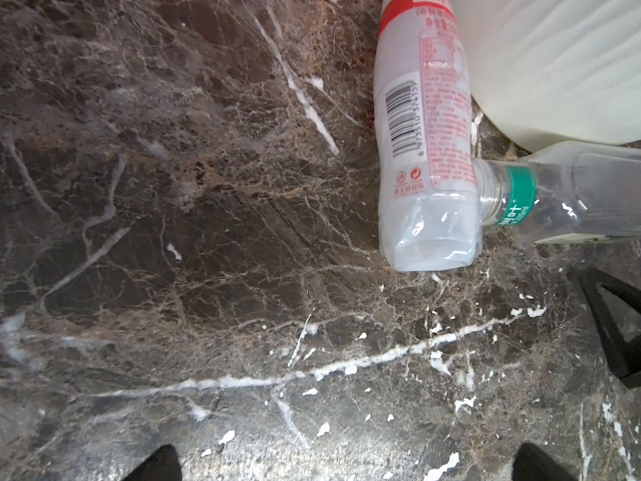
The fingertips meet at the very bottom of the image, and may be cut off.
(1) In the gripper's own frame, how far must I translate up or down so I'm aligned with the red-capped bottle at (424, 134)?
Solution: Up 6.8 centimetres
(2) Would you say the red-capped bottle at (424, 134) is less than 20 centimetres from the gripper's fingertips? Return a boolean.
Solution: True
